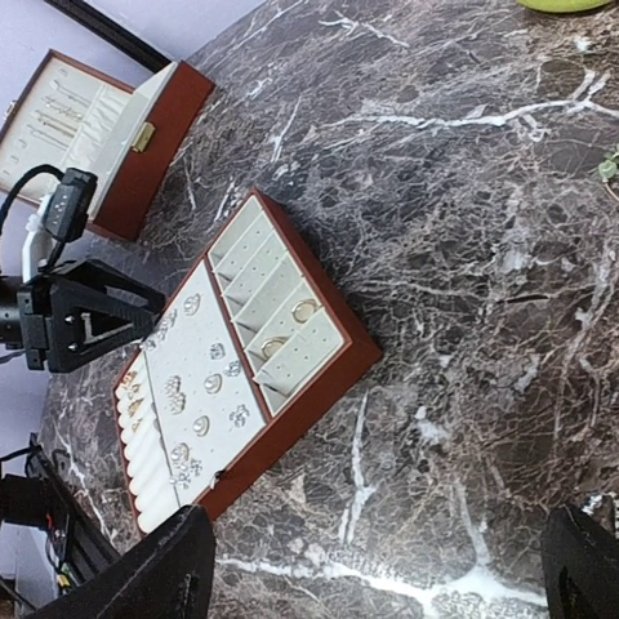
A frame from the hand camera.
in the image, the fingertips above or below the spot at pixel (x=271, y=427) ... Below.
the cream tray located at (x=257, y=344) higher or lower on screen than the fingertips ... Higher.
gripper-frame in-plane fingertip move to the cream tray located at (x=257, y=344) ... 6 centimeters left / 3 centimeters down.
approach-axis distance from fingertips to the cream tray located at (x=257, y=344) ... 14 centimeters.
